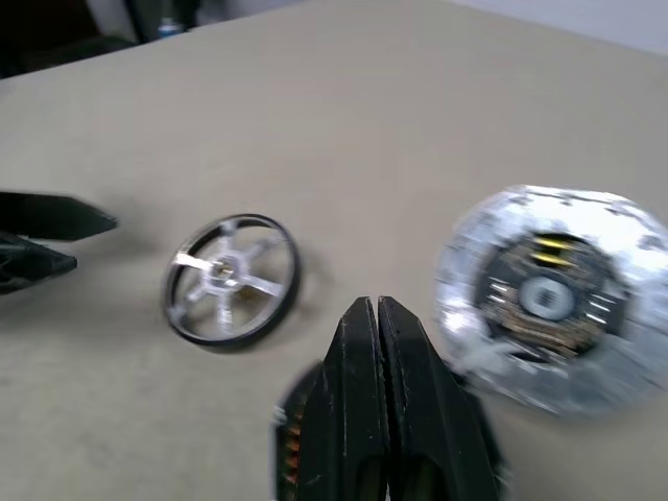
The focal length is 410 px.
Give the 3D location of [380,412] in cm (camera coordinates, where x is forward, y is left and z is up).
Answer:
(6.4, -0.8, -2.6)

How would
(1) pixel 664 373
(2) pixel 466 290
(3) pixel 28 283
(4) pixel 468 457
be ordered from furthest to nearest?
(3) pixel 28 283, (2) pixel 466 290, (1) pixel 664 373, (4) pixel 468 457

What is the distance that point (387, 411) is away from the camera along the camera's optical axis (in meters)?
0.069

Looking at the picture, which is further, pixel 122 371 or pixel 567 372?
pixel 122 371

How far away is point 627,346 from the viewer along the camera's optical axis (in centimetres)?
14.6

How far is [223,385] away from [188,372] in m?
0.021

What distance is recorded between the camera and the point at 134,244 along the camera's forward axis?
265 mm

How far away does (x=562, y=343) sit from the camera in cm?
15.8

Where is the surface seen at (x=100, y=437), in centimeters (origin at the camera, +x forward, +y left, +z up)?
(17.8, 10.0, -8.3)

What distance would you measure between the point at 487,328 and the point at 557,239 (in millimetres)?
46

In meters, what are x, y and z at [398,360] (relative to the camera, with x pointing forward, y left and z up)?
(0.074, -0.013, -0.020)

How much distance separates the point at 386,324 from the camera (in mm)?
85

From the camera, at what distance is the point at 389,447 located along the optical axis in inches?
2.44

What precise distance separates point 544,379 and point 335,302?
0.334ft

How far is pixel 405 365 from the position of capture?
0.238 feet

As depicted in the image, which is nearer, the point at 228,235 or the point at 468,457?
the point at 468,457

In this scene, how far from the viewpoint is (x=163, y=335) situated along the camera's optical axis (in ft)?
0.716

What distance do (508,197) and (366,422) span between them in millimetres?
138

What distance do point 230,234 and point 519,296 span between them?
0.158 meters

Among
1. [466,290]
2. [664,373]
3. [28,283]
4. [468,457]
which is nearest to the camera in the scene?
[468,457]

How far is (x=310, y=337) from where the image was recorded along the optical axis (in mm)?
206

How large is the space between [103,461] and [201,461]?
4.2 centimetres
